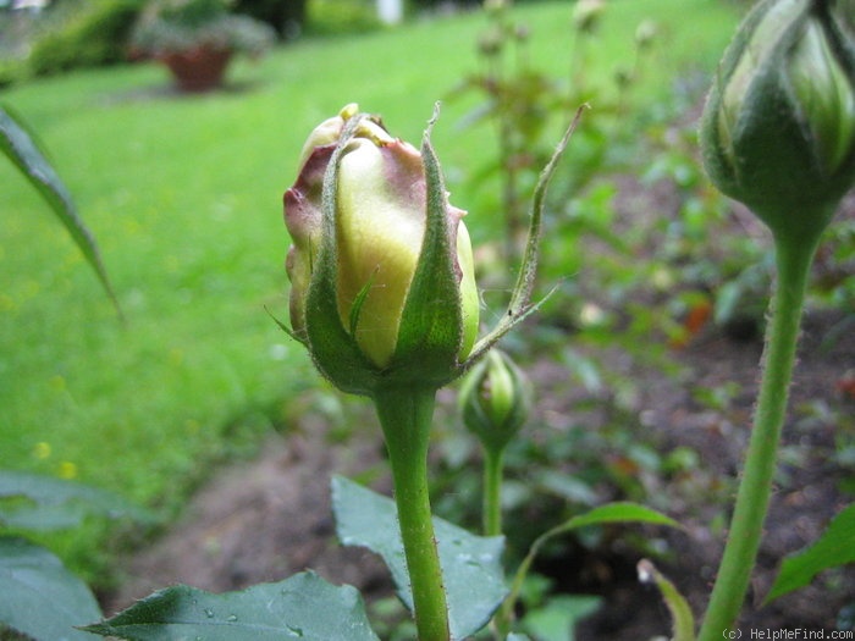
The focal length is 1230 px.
The distance between the lens and the green leaf seen at x=584, y=521 is 23 centimetres.
The green rose bud seen at x=378, y=259 lies at a distance from the green leaf seen at x=584, y=521 of about 8 centimetres.
Taking depth into account, the green sepal seen at x=325, y=297 and point x=832, y=47 are 9 centimetres apart.
The depth of point x=395, y=249 is 18 centimetres.
The camera depth at the green sepal seen at x=325, y=297 is 18 centimetres.
The distance separating point x=395, y=249 and point x=753, y=97 is roughly 6 centimetres.
